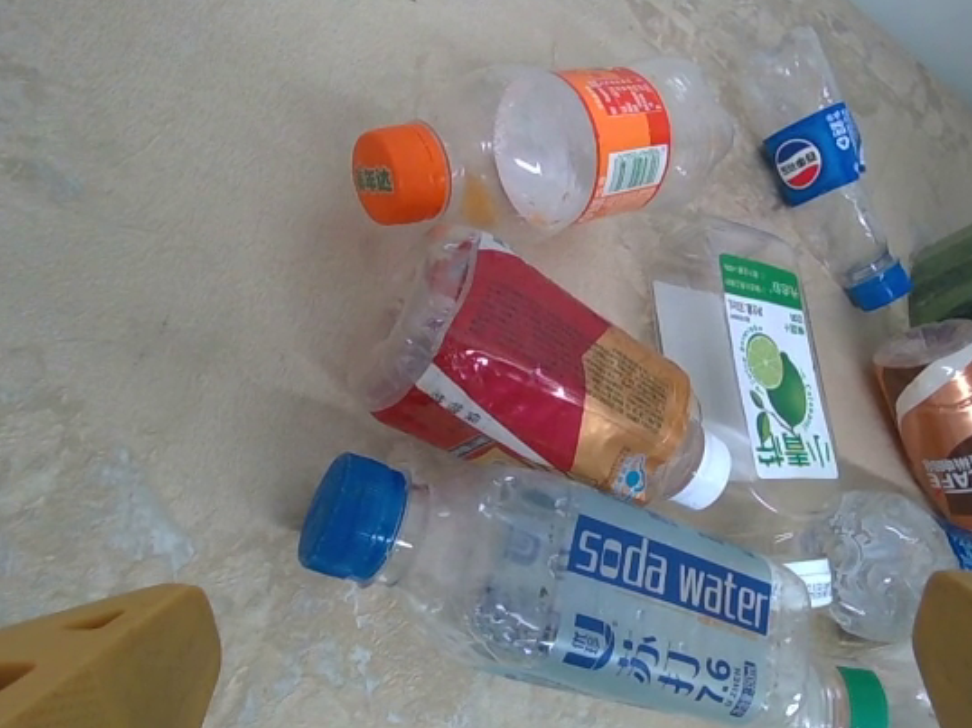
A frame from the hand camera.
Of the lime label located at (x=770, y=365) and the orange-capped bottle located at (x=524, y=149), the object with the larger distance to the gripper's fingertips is the lime label.
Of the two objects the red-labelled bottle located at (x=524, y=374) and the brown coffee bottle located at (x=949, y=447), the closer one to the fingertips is the red-labelled bottle.
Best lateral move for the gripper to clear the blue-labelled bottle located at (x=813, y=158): left.
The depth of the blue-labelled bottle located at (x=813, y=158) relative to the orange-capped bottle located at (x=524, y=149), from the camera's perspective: farther.
